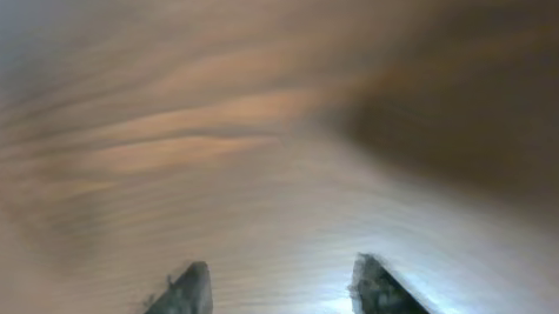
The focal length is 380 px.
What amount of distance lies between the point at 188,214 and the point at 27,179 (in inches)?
5.48

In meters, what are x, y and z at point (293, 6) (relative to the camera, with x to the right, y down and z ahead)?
(0.006, -0.069, 0.177)

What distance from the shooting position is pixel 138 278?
8.49 inches

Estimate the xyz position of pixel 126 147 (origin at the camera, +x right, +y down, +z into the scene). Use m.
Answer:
(-0.089, -0.005, 0.220)

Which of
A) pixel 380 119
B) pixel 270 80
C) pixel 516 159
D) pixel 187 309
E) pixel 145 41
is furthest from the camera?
pixel 145 41

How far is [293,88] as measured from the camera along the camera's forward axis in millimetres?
176

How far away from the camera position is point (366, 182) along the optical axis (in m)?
0.162

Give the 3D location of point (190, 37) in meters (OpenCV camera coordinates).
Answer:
(-0.047, -0.063, 0.201)

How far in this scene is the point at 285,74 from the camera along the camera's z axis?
0.584ft

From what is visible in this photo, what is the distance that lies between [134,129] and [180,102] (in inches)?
1.41

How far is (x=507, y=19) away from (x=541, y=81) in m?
0.026

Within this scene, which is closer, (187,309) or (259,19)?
(187,309)

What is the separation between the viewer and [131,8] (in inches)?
8.64

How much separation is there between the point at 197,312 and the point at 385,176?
10.3 centimetres

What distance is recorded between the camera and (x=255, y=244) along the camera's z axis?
18.4 cm

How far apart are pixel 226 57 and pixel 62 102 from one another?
0.126m

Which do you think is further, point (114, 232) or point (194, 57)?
point (114, 232)

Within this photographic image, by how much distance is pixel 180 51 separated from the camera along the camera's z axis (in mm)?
204

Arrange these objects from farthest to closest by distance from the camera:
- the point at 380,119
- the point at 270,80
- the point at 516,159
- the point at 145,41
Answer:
the point at 145,41
the point at 270,80
the point at 380,119
the point at 516,159

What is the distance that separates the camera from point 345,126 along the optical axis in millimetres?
166

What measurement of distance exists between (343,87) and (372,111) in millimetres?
17

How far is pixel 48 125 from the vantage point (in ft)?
0.820

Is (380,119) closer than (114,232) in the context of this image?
Yes
